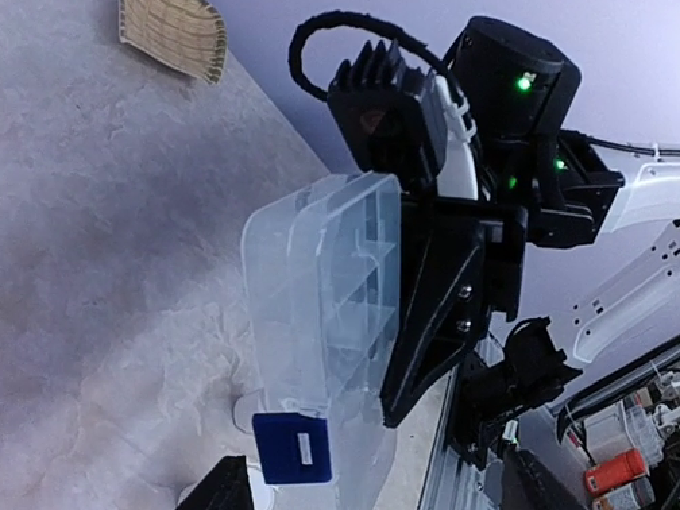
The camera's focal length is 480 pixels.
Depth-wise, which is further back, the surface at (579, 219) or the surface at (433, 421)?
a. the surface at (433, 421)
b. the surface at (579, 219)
a.
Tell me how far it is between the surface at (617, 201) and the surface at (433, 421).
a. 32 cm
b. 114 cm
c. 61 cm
a.
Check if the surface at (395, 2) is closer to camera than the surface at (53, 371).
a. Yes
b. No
b.
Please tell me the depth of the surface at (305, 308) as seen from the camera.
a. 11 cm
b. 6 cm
a.
